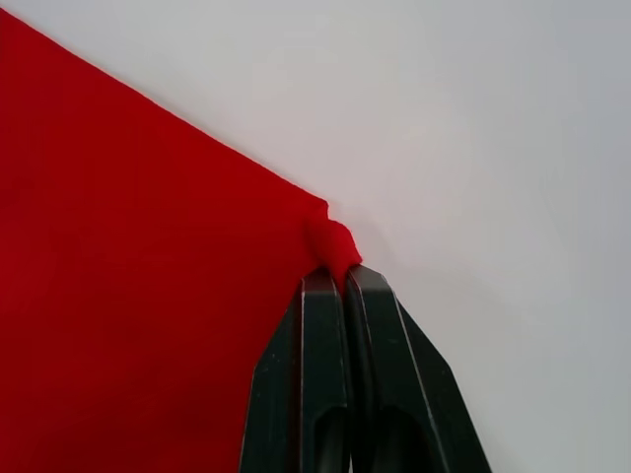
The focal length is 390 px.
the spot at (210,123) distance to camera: 12 centimeters.
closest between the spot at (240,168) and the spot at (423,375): The spot at (423,375).
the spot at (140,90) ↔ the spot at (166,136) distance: 2 centimeters.
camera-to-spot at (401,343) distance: 6 centimeters.
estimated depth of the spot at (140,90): 13 centimeters.
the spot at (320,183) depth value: 11 centimeters.
